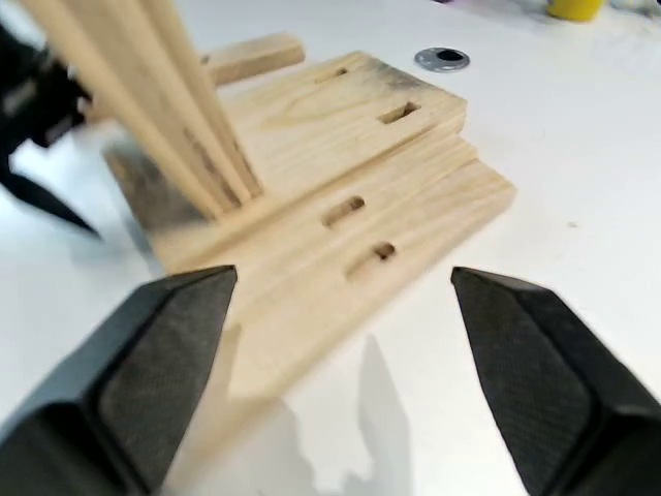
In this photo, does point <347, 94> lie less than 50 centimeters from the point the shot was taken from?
Yes.
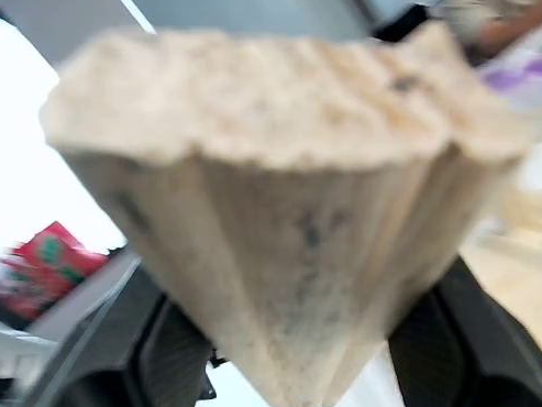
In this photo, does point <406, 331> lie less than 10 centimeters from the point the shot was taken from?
Yes.
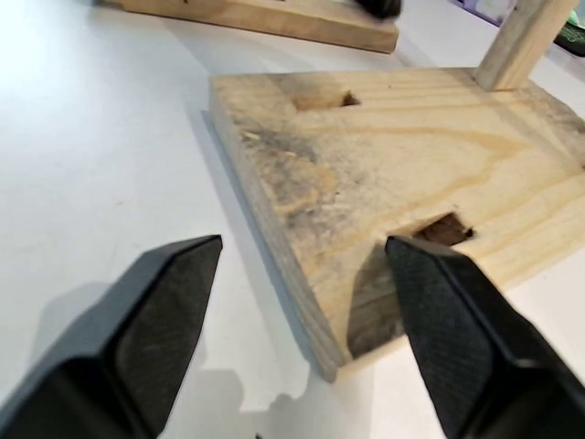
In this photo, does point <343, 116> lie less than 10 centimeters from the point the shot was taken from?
No.
